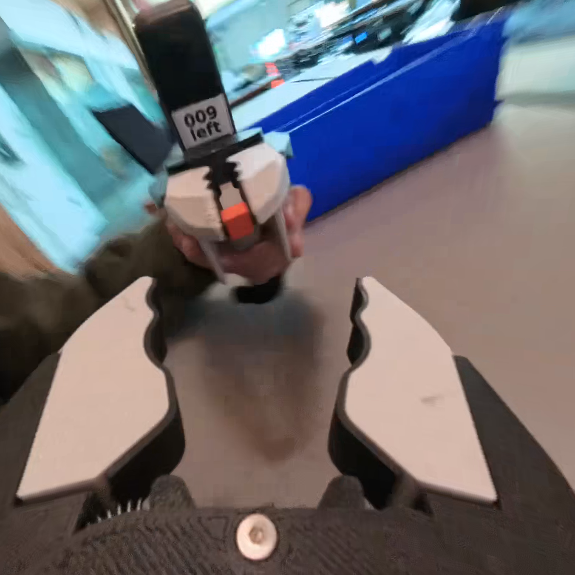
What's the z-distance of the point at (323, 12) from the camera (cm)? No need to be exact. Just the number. 497
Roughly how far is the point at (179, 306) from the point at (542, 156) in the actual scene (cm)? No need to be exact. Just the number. 36
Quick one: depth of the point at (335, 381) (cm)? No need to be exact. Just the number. 22
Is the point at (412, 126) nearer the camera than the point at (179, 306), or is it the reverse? point at (179, 306)
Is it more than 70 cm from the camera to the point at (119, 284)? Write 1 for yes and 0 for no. 0
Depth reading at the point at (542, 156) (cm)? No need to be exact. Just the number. 33
